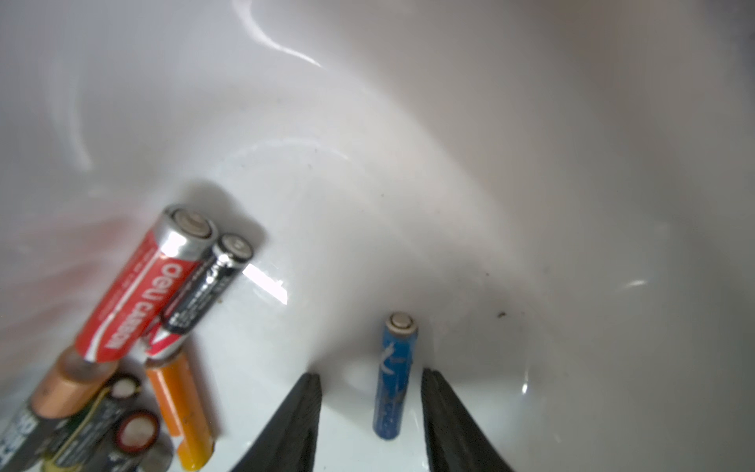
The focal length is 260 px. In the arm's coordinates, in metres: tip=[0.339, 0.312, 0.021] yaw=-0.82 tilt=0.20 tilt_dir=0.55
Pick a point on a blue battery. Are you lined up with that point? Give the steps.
Blue battery: pixel (393, 376)
Spot straight below the gripper: (373, 385)
Offset right in the picture ≈ 0.006 m
Offset up in the picture ≈ 0.011 m
Picture right, in the arm's axes = (cos(yaw), sin(yaw)) = (cos(-0.82), sin(-0.82)) = (0.682, -0.731)
Picture up, in the arm's axes = (-sin(yaw), cos(yaw)) = (0.731, 0.682)
Move = offset right * picture right + offset up * picture up = 0.006 * (0.682, -0.731) + 0.011 * (0.731, 0.682) = (0.012, 0.003) m
Target = tip + move = (0.339, 0.312) + (0.012, 0.003) = (0.351, 0.315) m
Length of the move = sqrt(0.012^2 + 0.003^2) = 0.012 m
Lined up (within 0.02 m)? 0.012 < 0.02, so yes
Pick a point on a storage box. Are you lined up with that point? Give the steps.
Storage box: pixel (490, 184)
Spot straight below the gripper: (373, 385)
Offset right in the picture ≈ 0.035 m
Offset up in the picture ≈ 0.067 m
Picture right, in the arm's axes = (cos(yaw), sin(yaw)) = (cos(-0.82), sin(-0.82)) = (0.682, -0.731)
Picture up, in the arm's axes = (-sin(yaw), cos(yaw)) = (0.731, 0.682)
Move = offset right * picture right + offset up * picture up = 0.035 * (0.682, -0.731) + 0.067 * (0.731, 0.682) = (0.073, 0.020) m
Target = tip + move = (0.339, 0.312) + (0.073, 0.020) = (0.412, 0.332) m
Length of the move = sqrt(0.073^2 + 0.020^2) = 0.076 m
Lined up (within 0.02 m)? 0.076 >= 0.02, so no
